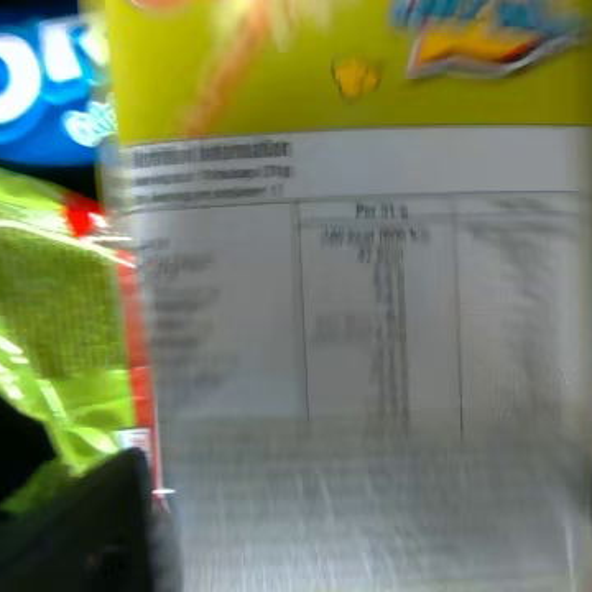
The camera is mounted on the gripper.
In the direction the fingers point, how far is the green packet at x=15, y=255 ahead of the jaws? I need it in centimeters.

about 6.3 centimeters

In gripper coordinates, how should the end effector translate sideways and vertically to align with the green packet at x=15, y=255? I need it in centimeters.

left by 9.5 centimeters; up by 2.1 centimeters

